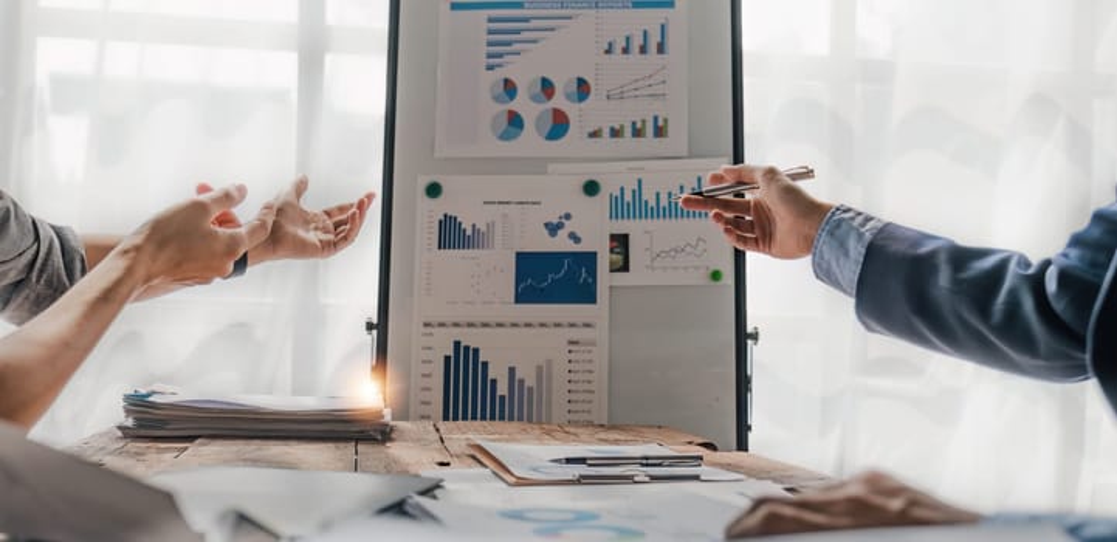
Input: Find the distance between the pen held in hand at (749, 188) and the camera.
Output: From the viewpoint of this photo, the pen held in hand at (749, 188) is 4.5 feet away.
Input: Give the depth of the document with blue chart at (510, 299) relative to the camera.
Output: In this image, the depth of the document with blue chart at (510, 299) is roughly 5.2 feet.
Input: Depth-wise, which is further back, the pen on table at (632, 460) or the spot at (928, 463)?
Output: When the pen on table at (632, 460) and the spot at (928, 463) are compared by camera distance, the farther is the spot at (928, 463).
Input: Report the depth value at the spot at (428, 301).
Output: The camera is separated from the spot at (428, 301) by 5.2 feet.
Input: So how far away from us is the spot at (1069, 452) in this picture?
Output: The spot at (1069, 452) is at a depth of 5.9 feet.
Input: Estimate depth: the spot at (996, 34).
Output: The scene depth at the spot at (996, 34) is 6.1 feet.
